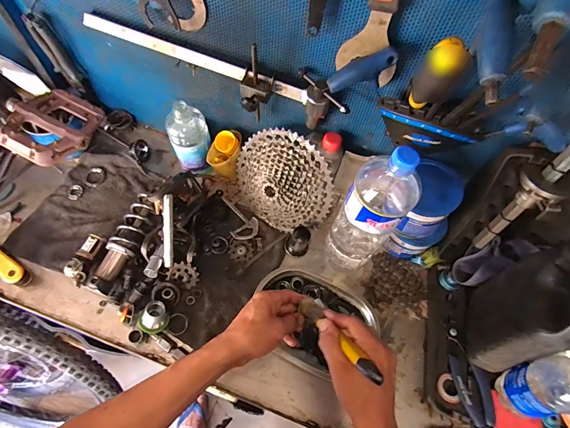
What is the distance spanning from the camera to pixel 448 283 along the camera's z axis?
0.59 metres

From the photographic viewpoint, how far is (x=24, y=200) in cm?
67.1

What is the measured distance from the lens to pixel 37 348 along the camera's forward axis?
0.79m

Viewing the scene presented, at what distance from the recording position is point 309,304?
1.645 ft

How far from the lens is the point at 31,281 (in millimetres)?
597

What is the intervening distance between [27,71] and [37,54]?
0.08m

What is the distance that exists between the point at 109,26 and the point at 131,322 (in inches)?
18.35

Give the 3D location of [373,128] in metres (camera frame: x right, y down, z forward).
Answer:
(0.143, -0.138, 0.546)

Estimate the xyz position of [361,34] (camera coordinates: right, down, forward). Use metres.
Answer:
(0.092, -0.216, 0.408)

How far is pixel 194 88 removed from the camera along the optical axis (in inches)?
23.22

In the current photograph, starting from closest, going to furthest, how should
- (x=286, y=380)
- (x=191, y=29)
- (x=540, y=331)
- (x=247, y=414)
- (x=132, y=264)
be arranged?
1. (x=540, y=331)
2. (x=191, y=29)
3. (x=286, y=380)
4. (x=132, y=264)
5. (x=247, y=414)

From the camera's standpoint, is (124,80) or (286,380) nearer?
(286,380)

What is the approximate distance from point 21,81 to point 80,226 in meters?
0.34

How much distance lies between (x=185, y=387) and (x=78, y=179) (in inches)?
19.88

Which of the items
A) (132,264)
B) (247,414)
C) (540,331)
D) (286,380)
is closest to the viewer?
(540,331)

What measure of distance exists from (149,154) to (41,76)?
0.27 meters

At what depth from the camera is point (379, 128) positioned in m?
0.54

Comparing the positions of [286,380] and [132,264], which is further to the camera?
[132,264]

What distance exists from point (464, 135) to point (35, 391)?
1.50 m

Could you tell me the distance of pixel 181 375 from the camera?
39.3cm

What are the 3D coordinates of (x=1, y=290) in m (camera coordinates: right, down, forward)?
(-0.489, 0.132, 0.584)

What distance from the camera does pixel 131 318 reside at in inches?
21.96

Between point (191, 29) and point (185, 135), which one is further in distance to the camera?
point (185, 135)
